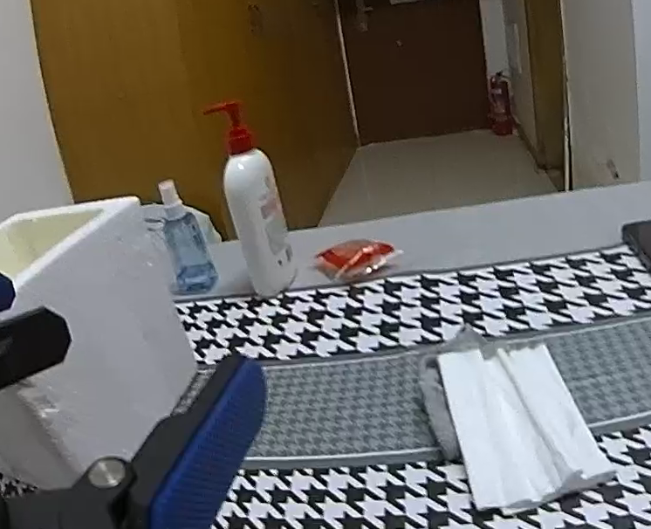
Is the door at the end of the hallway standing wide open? No, the door is closed.
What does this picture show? It shows a table with a houndstooth-patterned covering, holding a white foam box, two bottles, a red and clear plastic packet and some folded cloths, with a gripper in the foreground and a hallway behind.
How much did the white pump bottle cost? The photo doesn't show its price, so I can't tell.
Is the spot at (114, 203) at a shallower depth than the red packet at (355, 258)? Yep.
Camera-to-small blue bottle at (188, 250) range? Around 59.8 centimeters.
